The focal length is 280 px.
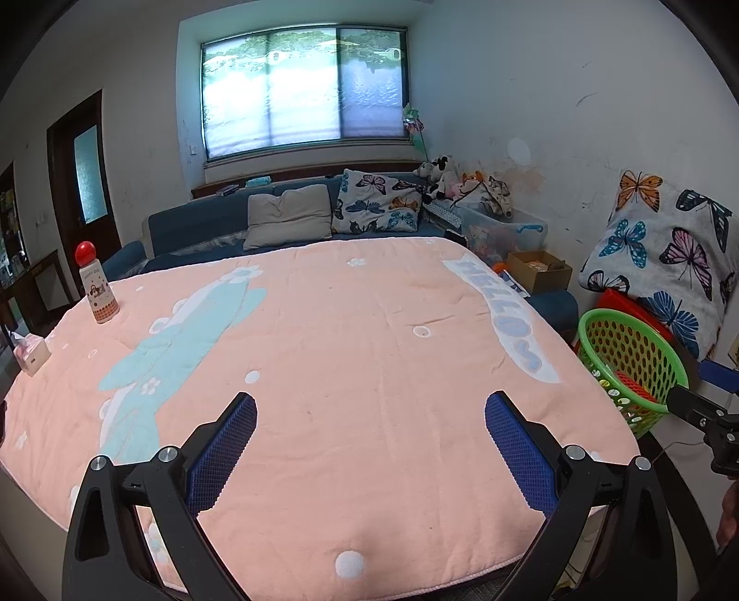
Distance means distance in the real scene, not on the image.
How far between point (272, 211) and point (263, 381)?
173.1cm

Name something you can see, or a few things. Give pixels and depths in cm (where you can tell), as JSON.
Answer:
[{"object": "pink blanket", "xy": [351, 352], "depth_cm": 36.1}, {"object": "small tissue box", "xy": [31, 354]}]

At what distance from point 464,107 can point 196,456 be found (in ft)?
7.23

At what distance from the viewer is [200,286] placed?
556 millimetres

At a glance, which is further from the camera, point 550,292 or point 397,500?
point 550,292

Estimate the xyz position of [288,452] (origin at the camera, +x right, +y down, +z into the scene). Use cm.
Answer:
(-7.6, 13.1, 24.0)

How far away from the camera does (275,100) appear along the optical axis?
2.04 meters

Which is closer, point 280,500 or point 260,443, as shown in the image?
point 280,500

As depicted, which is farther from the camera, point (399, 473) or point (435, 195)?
point (435, 195)

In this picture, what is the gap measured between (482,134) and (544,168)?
597 millimetres

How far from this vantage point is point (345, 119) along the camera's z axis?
7.515 ft

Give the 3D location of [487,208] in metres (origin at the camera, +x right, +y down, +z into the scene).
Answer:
(0.679, -0.606, 1.444)

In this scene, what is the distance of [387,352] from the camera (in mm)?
359

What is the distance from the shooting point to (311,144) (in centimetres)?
229.1

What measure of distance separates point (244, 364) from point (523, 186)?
153.9 centimetres

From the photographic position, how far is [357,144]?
2341mm

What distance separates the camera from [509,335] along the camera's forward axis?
37.9cm

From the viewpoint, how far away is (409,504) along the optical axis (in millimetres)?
194
